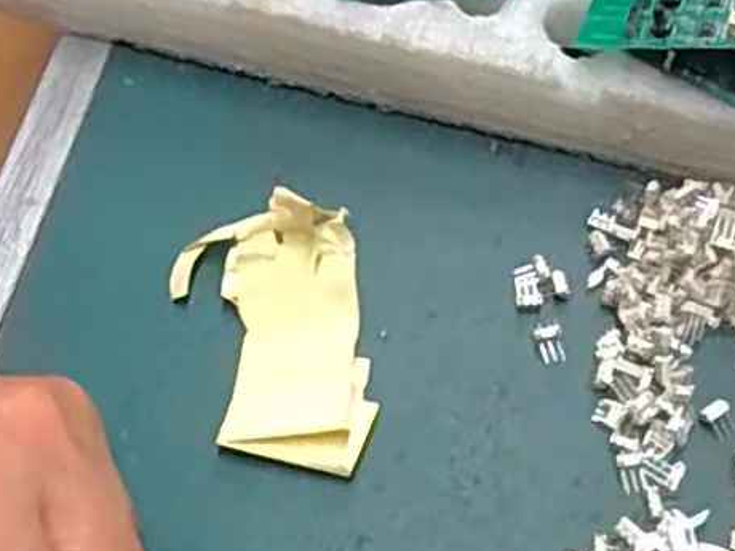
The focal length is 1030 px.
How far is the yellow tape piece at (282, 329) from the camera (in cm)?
29.0
